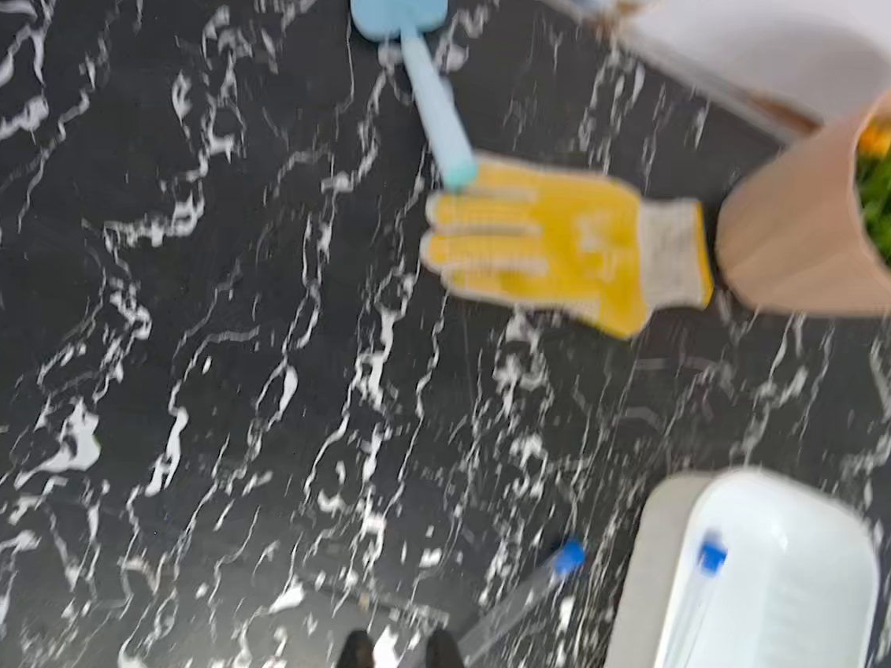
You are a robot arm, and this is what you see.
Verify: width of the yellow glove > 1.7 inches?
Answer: Yes
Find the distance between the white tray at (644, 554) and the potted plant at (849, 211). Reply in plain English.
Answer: As the crow flies, the white tray to the potted plant is 9.6 inches.
